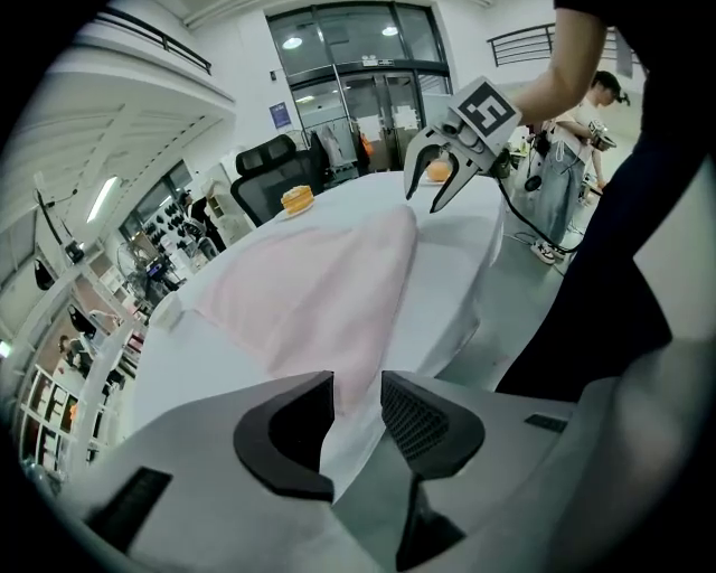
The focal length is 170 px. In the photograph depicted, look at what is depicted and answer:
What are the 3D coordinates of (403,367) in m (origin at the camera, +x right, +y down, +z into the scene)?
(0.038, 0.070, 0.135)

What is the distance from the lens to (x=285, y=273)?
275mm

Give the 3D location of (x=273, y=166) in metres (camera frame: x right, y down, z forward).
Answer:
(-0.486, -0.689, 0.785)

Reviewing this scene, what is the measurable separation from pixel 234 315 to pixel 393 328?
246 millimetres

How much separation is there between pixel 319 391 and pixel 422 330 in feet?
0.357

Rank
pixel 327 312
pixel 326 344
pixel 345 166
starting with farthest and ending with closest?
1. pixel 345 166
2. pixel 327 312
3. pixel 326 344

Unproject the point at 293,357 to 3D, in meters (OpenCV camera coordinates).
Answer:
(-0.068, 0.074, 0.163)

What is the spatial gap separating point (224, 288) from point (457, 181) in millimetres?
472

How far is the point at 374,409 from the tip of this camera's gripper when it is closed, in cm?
4.4

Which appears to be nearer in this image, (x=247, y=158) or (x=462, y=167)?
(x=462, y=167)

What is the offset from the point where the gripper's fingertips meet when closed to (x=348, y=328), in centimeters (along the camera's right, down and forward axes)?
(-1.9, -0.9, 6.4)

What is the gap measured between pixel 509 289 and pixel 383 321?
131.8cm

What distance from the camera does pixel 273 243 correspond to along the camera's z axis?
39.6 cm

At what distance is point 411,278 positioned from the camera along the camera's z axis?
0.679 ft

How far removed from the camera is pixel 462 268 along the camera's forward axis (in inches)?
7.79

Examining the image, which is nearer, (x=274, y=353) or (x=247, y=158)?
(x=274, y=353)

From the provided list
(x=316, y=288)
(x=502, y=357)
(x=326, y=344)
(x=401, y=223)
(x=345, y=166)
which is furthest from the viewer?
(x=345, y=166)

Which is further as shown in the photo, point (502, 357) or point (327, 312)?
point (502, 357)

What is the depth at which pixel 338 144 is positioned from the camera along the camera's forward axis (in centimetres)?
272.5

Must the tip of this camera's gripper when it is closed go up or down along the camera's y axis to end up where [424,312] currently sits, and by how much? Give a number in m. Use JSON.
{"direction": "up", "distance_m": 0.026}

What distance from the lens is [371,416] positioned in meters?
0.112

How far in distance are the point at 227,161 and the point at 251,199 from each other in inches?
108.69

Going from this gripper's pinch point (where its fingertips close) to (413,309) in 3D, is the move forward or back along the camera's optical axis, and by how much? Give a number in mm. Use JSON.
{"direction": "forward", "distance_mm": 64}

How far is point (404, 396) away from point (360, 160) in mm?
3949

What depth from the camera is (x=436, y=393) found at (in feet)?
0.230

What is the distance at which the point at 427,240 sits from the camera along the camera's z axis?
25.6 centimetres

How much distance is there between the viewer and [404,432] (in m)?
0.079
